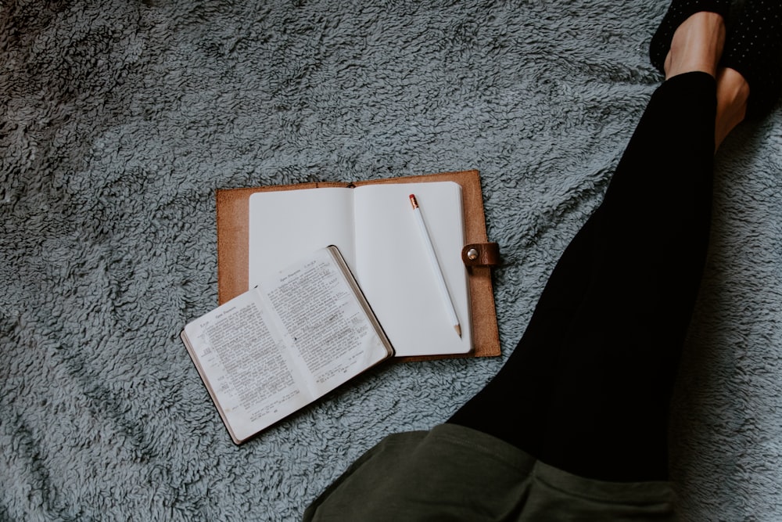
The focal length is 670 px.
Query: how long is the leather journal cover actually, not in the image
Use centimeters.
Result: About 34.2 cm.
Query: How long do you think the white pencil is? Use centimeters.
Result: About 18.0 cm.
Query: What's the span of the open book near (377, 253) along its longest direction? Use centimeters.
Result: About 29.2 cm.
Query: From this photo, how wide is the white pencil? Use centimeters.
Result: About 0.8 cm.
